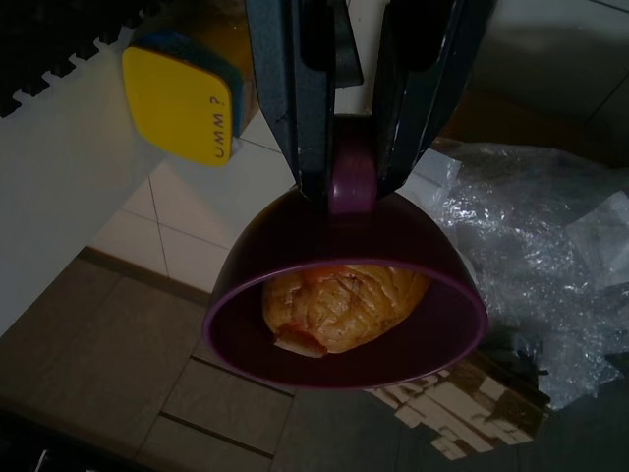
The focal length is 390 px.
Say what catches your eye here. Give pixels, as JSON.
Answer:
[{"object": "maroon bowl", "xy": [344, 295]}]

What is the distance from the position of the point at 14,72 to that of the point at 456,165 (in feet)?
2.17

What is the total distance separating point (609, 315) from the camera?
2.144ft

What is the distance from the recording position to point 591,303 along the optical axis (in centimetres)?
65.1

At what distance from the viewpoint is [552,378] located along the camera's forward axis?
0.68 metres

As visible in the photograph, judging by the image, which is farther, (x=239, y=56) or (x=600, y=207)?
(x=239, y=56)

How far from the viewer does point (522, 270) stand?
665 mm

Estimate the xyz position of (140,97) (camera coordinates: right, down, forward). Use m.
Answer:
(-0.379, -0.307, 0.835)

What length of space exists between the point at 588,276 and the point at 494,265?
0.476ft

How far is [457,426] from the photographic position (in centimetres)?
79.2

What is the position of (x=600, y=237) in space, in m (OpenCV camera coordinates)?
(0.458, -0.004, 0.618)

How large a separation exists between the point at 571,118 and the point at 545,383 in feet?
1.99

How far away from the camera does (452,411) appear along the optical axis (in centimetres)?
77.1

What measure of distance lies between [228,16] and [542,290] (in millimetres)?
863

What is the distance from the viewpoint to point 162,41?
761mm

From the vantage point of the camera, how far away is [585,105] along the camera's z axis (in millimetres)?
871

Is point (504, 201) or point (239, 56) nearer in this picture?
point (504, 201)
